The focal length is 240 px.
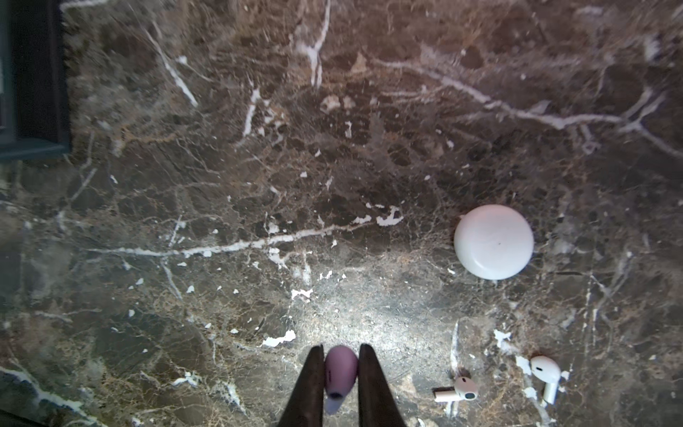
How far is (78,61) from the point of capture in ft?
0.769

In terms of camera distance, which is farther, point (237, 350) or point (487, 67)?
point (237, 350)

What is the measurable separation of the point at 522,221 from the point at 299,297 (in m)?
0.176

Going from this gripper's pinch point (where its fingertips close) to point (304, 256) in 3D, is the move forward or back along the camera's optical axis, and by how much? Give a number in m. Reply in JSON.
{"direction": "forward", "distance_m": 0.110}

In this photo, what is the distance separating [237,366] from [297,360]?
0.057 m

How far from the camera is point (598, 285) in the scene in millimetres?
173

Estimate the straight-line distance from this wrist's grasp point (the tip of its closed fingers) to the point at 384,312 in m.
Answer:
0.109

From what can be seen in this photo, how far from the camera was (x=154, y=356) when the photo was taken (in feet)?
0.754

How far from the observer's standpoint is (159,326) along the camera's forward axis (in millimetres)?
228

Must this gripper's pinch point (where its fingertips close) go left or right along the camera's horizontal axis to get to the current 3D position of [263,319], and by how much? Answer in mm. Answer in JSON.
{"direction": "left", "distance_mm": 67}

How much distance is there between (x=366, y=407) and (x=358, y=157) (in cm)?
16.3

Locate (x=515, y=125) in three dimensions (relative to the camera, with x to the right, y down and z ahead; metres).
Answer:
(0.133, -0.066, 0.178)

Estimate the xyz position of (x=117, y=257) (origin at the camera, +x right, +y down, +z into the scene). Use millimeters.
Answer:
(-216, 34, 233)

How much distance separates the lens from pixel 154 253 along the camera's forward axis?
227 millimetres

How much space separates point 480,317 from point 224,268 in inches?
8.54

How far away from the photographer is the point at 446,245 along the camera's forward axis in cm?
18.8

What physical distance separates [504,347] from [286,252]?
7.30 inches

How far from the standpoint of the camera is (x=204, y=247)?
0.219m

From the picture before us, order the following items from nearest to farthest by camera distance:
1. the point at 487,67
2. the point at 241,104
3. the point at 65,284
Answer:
1. the point at 487,67
2. the point at 241,104
3. the point at 65,284

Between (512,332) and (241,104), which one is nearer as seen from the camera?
(512,332)

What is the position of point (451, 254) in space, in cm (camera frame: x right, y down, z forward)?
(8.9, 2.5, 18.7)

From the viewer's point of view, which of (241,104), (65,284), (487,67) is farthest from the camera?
(65,284)

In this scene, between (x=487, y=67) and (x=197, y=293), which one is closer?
(x=487, y=67)

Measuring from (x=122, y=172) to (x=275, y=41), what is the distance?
0.609 ft

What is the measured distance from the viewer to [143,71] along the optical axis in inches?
8.82

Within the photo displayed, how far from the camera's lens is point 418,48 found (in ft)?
0.615

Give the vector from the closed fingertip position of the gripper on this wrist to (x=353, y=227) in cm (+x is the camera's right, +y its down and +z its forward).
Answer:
(1.2, -4.5, 10.3)
